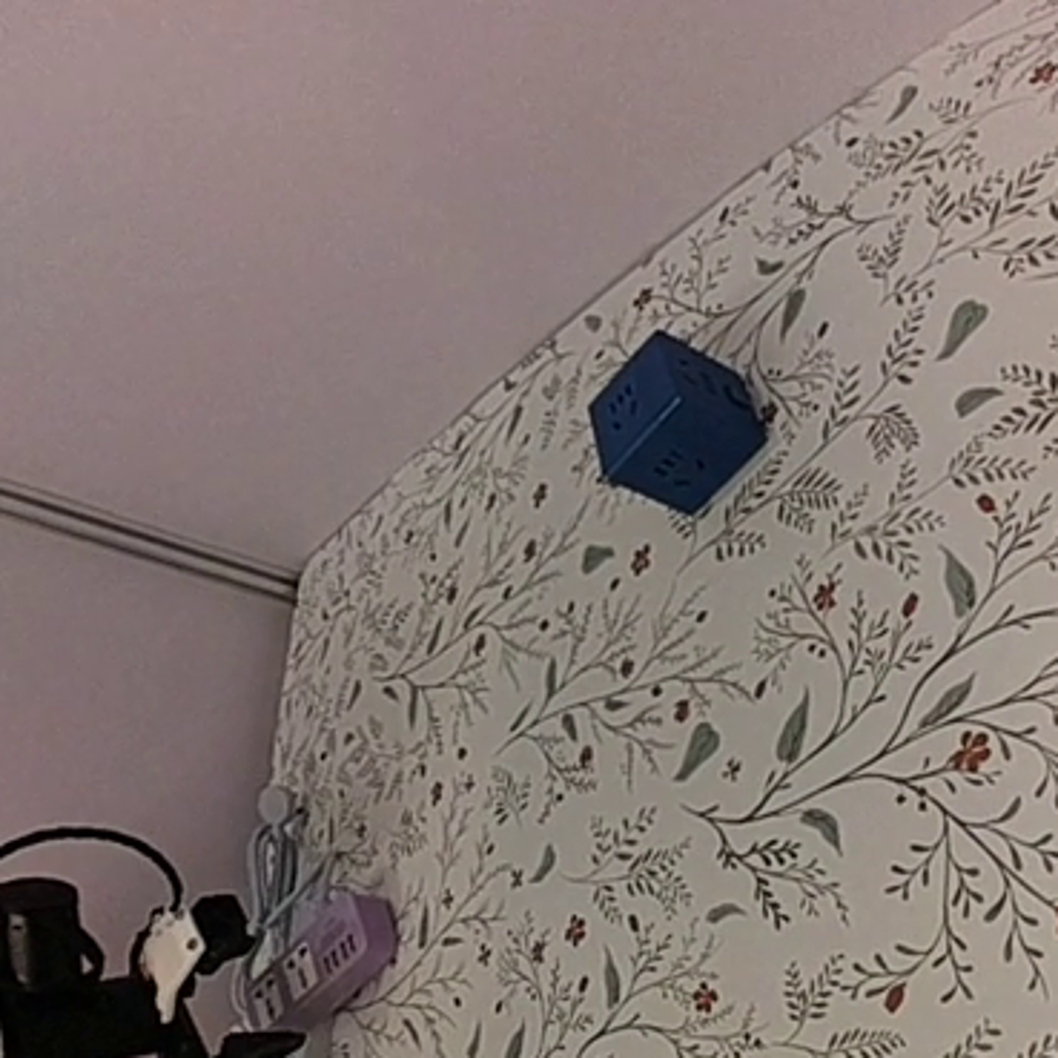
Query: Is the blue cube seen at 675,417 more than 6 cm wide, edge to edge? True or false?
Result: True
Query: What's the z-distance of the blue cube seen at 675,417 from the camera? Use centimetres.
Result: 44.7 cm
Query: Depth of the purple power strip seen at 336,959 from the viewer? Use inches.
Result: 24.9 in
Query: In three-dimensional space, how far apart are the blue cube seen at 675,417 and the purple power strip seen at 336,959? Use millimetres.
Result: 440 mm
